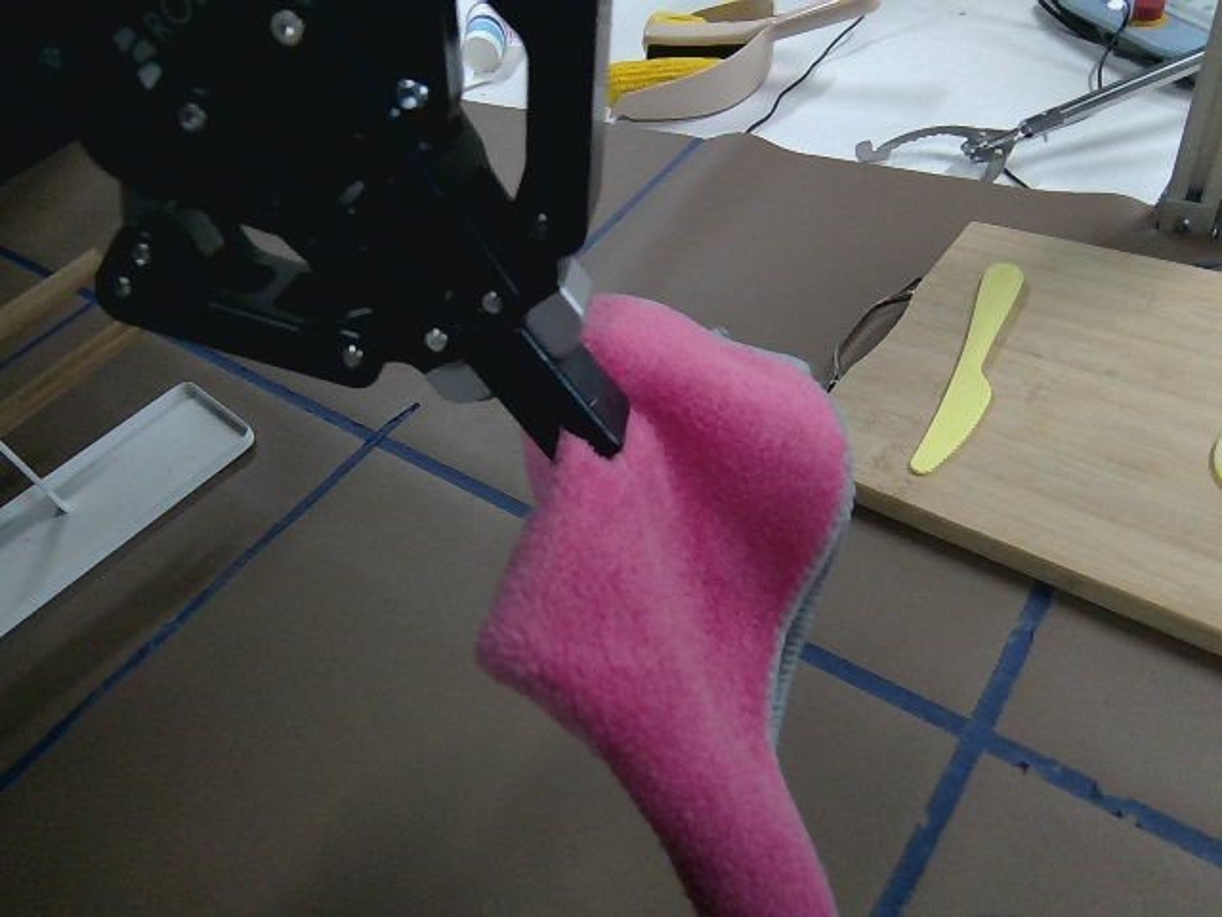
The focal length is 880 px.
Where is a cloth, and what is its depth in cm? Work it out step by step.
Pixel: (652, 616)
Edge pixels: (653, 827), (675, 312)
Apparent size = √((675 - 653)² + (827 - 312)²) = 515 px
Actual size ≈ 12.6 cm
Depth = focal length × actual size / apparent size = 880 × 12.6 / 515 = 21.5 cm
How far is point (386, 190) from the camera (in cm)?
17.2
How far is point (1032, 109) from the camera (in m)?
0.895
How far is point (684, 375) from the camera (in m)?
0.218
